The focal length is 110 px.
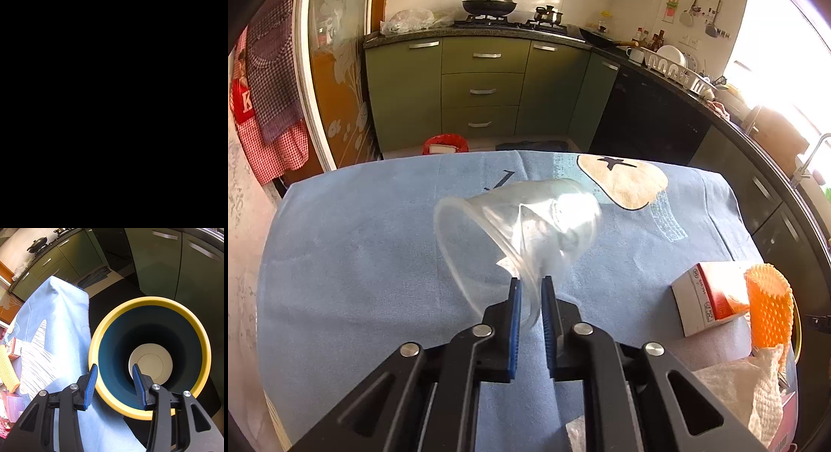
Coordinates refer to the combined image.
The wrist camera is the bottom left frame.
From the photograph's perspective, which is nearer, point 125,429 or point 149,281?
point 125,429

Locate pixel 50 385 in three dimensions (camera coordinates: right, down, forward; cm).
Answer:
(-11.3, 8.2, 15.7)

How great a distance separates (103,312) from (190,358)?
3.092 feet

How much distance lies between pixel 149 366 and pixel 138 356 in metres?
0.04

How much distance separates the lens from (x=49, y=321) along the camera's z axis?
210 millimetres

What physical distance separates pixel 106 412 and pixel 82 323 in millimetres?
240

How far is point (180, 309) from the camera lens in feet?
0.55

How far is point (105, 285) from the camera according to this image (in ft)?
3.84

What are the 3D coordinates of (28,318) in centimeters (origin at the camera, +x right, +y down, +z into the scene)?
(-27.7, -7.3, 26.4)

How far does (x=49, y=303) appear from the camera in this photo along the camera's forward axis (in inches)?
9.32

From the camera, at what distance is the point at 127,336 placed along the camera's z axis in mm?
265

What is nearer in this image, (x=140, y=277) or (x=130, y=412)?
(x=130, y=412)

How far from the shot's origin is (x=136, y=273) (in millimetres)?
735

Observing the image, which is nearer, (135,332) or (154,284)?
(135,332)

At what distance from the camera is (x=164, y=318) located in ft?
0.68

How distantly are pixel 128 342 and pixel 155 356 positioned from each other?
91 mm

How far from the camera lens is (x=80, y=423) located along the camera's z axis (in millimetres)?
127

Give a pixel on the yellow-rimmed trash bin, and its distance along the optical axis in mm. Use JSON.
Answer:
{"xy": [150, 357], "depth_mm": 290}
